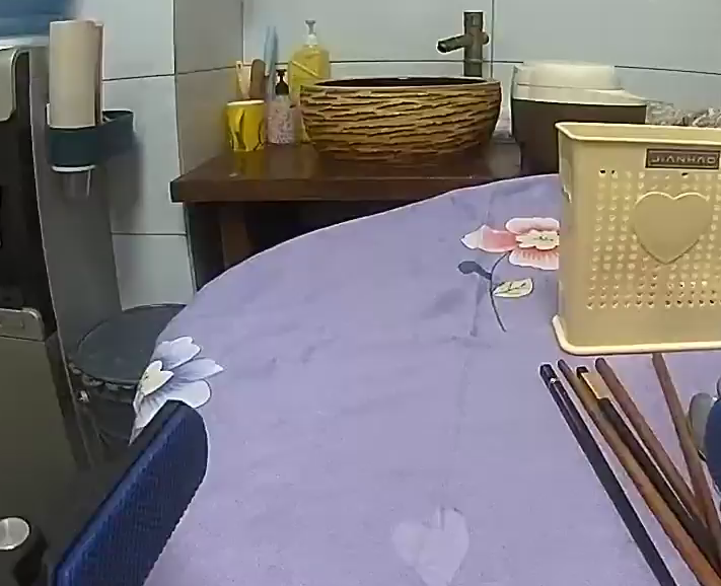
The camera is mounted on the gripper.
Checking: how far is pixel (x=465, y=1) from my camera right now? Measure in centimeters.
128.0

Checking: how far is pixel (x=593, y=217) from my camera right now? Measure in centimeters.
37.4

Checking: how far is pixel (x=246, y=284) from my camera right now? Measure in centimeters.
55.7

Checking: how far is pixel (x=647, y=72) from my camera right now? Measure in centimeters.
128.7

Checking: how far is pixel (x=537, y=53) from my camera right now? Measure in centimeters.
130.6

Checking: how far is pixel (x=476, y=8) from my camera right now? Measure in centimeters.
128.3

